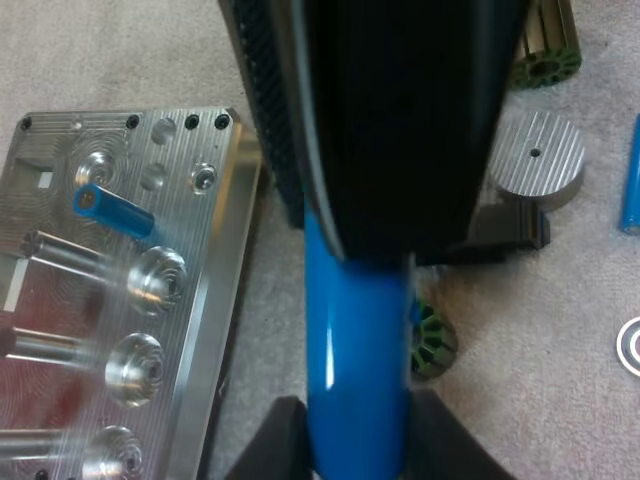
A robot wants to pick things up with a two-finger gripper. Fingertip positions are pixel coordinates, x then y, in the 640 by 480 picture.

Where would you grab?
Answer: [[107, 248], [140, 186]]

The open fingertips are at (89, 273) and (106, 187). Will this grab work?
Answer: No

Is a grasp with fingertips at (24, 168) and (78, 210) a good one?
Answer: No

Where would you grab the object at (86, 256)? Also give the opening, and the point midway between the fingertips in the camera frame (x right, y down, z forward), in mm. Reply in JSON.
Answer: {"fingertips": [[51, 281], [91, 234]], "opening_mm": 36, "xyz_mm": [-151, 4, 355]}

